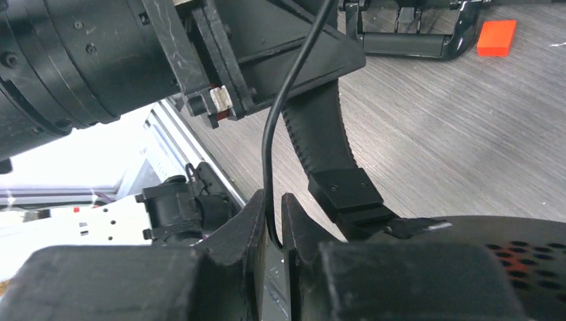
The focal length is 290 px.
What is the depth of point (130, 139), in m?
0.669
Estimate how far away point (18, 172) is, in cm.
55.0
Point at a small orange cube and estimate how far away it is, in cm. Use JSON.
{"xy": [498, 30], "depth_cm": 27.0}
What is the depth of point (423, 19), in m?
0.325
